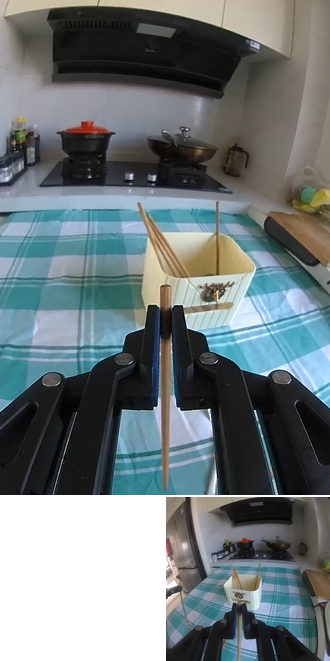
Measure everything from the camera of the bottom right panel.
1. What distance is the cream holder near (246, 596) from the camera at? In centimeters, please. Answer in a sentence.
In camera coordinates, the cream holder near (246, 596) has a depth of 33.2 cm.
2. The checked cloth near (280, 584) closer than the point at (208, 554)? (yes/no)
yes
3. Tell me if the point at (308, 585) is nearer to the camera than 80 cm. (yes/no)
yes
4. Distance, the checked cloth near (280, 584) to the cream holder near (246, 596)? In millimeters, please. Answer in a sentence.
The 3D distance between the checked cloth near (280, 584) and the cream holder near (246, 596) comes to 299 mm.
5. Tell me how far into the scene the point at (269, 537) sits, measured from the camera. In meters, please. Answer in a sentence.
From the viewpoint of this photo, the point at (269, 537) is 1.097 m away.
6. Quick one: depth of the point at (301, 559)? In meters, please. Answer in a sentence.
The point at (301, 559) appears at a camera distance of 0.781 m.
